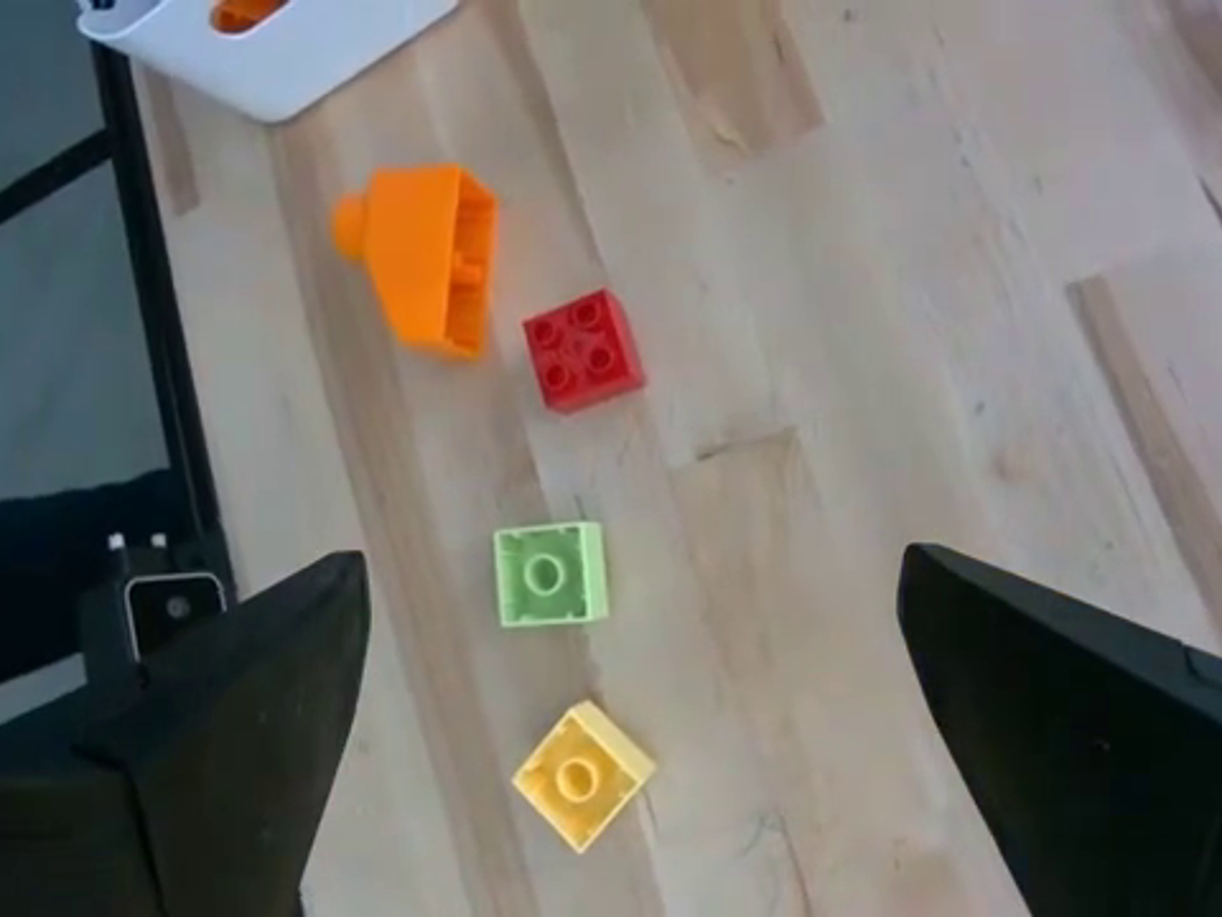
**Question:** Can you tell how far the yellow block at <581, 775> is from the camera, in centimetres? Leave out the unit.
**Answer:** 26.1

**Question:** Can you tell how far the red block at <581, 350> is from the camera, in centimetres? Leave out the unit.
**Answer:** 27.7

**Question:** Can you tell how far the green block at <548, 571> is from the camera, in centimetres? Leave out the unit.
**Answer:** 27.3

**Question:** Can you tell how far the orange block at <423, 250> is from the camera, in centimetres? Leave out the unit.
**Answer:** 28.7

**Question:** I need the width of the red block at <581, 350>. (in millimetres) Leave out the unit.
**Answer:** 33

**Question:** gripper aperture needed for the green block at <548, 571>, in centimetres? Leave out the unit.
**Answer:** 3.6

